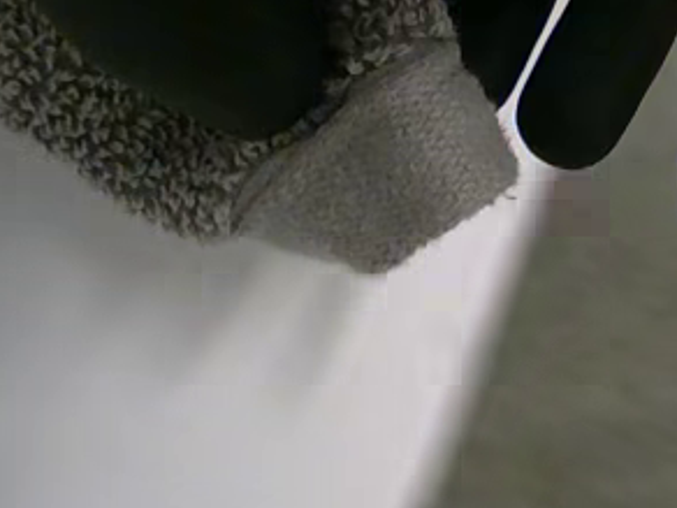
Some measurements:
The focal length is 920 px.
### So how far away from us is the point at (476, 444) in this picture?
Approximately 44.8 inches

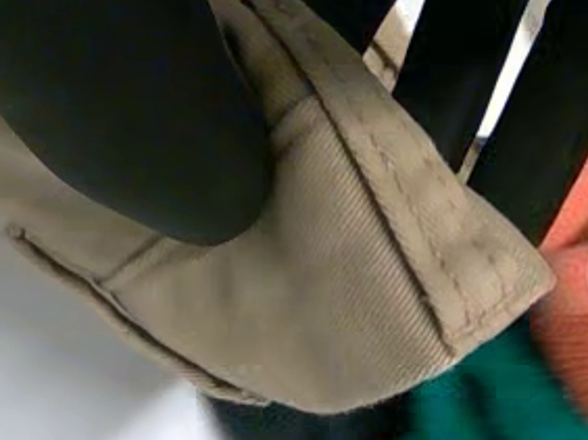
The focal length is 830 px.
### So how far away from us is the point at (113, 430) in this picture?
Approximately 9.0 inches

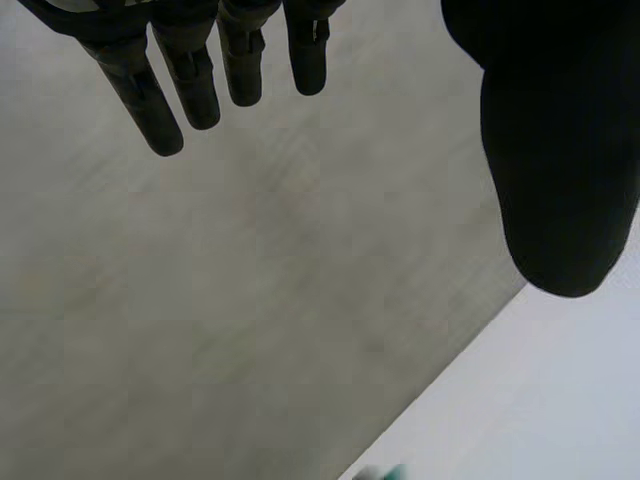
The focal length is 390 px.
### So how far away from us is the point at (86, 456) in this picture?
Approximately 17.9 inches

